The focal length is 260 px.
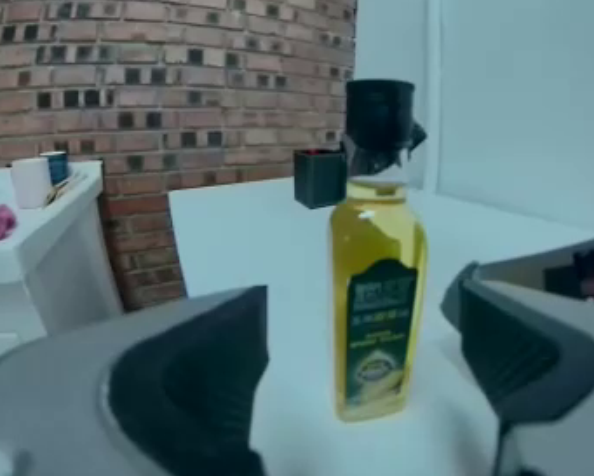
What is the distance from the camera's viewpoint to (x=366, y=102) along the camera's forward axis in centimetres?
9.4

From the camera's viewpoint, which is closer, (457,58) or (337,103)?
(457,58)

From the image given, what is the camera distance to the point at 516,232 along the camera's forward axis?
374mm

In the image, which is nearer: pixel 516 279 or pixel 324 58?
pixel 516 279

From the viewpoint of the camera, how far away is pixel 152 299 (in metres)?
0.86

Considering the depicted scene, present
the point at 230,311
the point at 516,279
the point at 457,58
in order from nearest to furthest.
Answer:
the point at 230,311 < the point at 516,279 < the point at 457,58

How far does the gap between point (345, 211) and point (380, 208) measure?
0.053 ft

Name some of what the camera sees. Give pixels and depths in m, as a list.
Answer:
- bottle (380, 293): 0.119 m

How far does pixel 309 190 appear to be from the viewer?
0.54 m

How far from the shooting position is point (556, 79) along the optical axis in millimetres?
292

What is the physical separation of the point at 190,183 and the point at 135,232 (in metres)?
0.22

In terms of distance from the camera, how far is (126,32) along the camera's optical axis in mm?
525

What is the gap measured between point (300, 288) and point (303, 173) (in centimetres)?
29.1

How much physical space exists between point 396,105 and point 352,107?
0.76 inches

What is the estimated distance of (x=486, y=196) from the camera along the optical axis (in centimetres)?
52.4

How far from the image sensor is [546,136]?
0.36 meters

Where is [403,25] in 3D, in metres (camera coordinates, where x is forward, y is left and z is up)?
(0.565, -0.300, 0.628)

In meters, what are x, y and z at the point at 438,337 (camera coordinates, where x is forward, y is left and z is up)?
(0.231, -0.127, -0.101)
